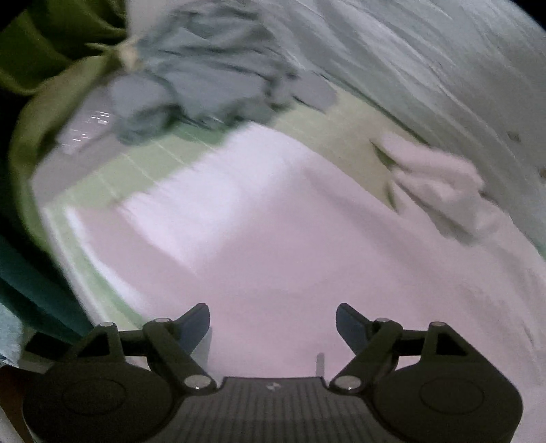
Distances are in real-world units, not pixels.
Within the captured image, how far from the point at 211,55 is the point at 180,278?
30.3 centimetres

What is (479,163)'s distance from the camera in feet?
1.248

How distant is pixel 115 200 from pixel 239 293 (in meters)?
0.184

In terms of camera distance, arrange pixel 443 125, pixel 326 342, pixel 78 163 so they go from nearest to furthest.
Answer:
pixel 326 342 → pixel 78 163 → pixel 443 125

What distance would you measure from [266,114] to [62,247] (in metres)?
0.347

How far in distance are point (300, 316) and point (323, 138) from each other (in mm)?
295

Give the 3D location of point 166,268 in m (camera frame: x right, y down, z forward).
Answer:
(-0.096, 0.024, 0.222)

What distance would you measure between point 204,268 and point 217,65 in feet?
0.915

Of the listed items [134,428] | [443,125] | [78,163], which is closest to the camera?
[134,428]

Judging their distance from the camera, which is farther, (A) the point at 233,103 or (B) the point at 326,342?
(A) the point at 233,103

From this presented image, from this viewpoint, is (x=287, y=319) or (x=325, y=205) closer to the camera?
(x=287, y=319)

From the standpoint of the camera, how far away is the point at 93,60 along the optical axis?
33.0 cm

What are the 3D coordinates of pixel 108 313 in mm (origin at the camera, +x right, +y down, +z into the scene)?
(-144, 63, 186)

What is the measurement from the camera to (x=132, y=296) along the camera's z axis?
19.9 centimetres

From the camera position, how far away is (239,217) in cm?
26.8

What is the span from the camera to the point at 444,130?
1.350 feet

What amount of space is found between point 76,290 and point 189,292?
0.390 ft

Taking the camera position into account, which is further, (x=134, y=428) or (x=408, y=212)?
(x=408, y=212)

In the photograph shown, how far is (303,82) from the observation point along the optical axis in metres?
0.454

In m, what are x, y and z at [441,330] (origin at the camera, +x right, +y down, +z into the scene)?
(0.067, 0.034, 0.078)

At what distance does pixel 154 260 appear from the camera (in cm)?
22.4

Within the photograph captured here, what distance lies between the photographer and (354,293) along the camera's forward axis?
0.771ft

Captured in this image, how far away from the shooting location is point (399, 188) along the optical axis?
1.136ft
